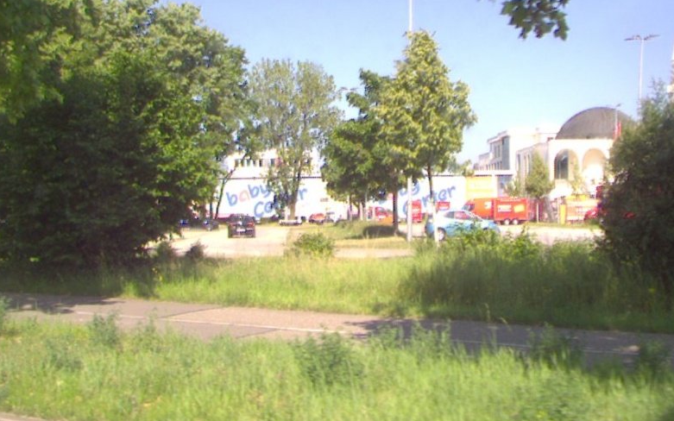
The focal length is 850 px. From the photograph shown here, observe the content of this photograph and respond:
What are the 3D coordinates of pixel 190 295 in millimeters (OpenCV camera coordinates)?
(-2776, 1562, 16020)

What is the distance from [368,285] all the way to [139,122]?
6938mm

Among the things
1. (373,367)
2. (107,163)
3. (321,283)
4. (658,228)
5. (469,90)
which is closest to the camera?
(373,367)

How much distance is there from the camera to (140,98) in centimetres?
1928

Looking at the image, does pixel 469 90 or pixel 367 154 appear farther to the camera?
pixel 367 154

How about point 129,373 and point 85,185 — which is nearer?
point 129,373

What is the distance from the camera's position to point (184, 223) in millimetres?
21976

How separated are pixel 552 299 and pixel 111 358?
6.58 m

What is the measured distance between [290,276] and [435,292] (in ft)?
10.3

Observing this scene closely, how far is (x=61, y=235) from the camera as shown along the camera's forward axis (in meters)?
18.2

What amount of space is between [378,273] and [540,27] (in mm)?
9130

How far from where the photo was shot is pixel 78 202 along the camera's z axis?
743 inches

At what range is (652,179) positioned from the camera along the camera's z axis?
1316 centimetres

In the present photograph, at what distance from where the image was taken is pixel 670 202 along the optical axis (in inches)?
499

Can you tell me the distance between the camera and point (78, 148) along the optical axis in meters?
18.3

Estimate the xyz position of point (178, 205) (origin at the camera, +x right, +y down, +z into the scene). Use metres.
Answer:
(-3.77, -0.10, 20.11)

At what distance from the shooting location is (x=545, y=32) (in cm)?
686

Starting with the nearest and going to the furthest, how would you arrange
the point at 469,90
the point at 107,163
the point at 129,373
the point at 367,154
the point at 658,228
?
the point at 129,373, the point at 658,228, the point at 107,163, the point at 469,90, the point at 367,154

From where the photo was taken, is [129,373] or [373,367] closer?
[373,367]

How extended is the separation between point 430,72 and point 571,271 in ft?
35.3

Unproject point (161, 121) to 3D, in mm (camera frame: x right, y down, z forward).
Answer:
(-4031, -1974, 19490)

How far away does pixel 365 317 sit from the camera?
44.0 feet

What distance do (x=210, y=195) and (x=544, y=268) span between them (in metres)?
8.68
